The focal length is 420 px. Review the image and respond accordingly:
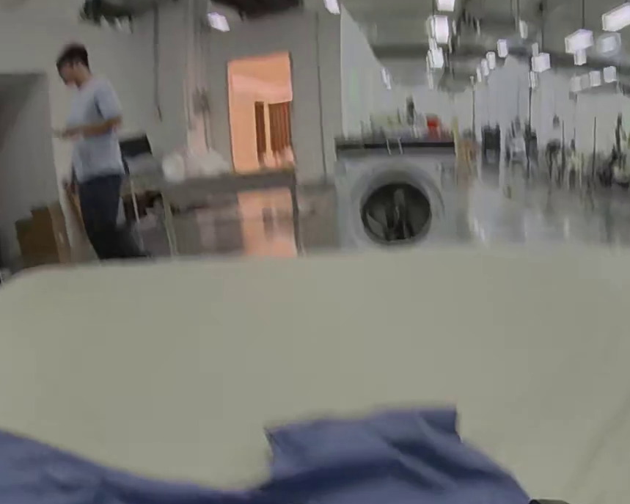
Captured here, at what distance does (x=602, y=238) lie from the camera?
10.703ft

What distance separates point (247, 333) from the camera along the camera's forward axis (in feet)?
2.008

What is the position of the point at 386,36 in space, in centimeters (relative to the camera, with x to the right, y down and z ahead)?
(114.2, -426.4, 754.6)

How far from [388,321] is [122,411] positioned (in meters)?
0.380

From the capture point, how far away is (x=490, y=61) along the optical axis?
22.894 ft

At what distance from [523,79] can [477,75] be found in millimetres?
869

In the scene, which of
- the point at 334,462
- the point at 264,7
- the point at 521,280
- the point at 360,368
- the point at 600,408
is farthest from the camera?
the point at 264,7

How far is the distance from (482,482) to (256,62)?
24.797 feet

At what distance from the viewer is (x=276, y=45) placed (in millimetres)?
6671

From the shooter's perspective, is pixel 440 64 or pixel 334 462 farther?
pixel 440 64

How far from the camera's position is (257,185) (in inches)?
85.03

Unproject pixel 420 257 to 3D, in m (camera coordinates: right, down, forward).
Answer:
(0.228, 0.011, 0.890)

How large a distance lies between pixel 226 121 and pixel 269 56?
1.298 meters

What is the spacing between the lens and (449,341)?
0.510 meters

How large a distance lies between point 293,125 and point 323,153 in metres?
0.712

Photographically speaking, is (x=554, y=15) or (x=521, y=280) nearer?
(x=521, y=280)

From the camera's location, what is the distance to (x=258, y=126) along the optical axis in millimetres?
7164

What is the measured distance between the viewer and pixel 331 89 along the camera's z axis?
21.846 feet

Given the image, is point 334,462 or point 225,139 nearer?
point 334,462

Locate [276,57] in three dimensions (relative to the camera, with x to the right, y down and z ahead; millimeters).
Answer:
(-797, -3287, 6771)

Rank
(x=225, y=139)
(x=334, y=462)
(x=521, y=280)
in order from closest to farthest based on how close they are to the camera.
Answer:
(x=334, y=462), (x=521, y=280), (x=225, y=139)

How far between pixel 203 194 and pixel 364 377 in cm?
192.3

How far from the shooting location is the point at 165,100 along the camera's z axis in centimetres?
653.0
